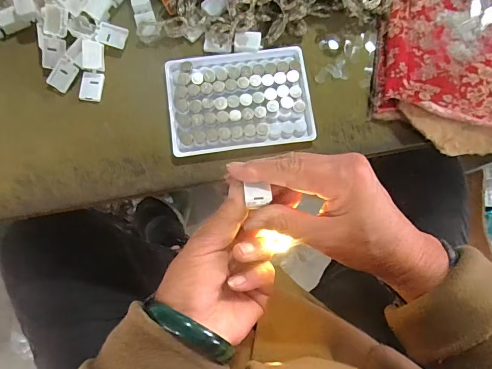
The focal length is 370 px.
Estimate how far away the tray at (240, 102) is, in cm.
34.1
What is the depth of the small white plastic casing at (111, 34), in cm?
34.9
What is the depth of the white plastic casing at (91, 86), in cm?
34.4
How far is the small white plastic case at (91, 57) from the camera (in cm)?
33.8
